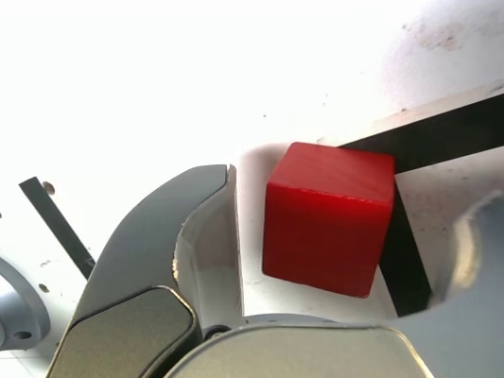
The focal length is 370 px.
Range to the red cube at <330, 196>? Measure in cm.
11.3cm
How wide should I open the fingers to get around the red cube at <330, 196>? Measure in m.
0.038m
